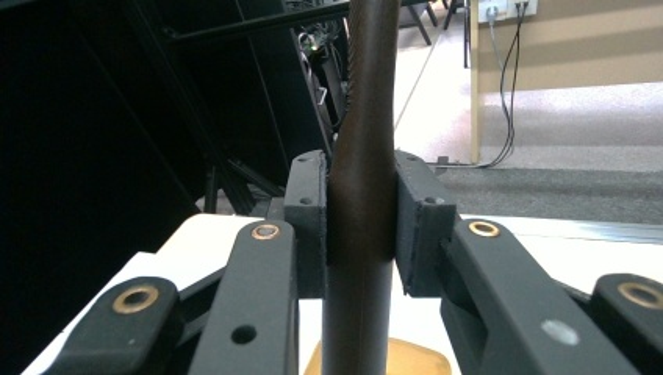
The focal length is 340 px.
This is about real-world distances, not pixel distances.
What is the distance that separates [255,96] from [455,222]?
1.240 meters

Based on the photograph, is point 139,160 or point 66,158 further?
point 139,160

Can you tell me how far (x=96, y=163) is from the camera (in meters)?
1.019

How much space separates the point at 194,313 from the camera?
7.1cm

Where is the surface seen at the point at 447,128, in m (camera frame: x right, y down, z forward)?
(0.606, -0.302, 1.759)

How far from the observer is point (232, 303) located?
0.185 ft

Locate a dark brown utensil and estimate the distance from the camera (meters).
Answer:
(363, 194), 0.092 meters

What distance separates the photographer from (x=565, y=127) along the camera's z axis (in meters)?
1.531

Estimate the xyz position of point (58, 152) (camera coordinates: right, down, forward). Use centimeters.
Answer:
(-74.8, -9.6, 92.6)

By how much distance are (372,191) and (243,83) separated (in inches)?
48.12

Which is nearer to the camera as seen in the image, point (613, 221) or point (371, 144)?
point (371, 144)

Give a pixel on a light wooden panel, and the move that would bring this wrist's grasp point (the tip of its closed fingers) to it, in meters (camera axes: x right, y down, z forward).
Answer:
(577, 39), offset (0.765, -0.469, 0.945)

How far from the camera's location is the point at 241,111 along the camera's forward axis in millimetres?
1289

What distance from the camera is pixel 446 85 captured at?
85.04 inches

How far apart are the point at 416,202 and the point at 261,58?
1271mm

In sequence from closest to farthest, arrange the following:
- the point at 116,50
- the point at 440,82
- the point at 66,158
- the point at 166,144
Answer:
the point at 66,158, the point at 116,50, the point at 166,144, the point at 440,82

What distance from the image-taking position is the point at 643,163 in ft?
4.112

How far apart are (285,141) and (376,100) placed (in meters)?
1.379

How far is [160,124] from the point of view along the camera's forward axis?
1.197 m
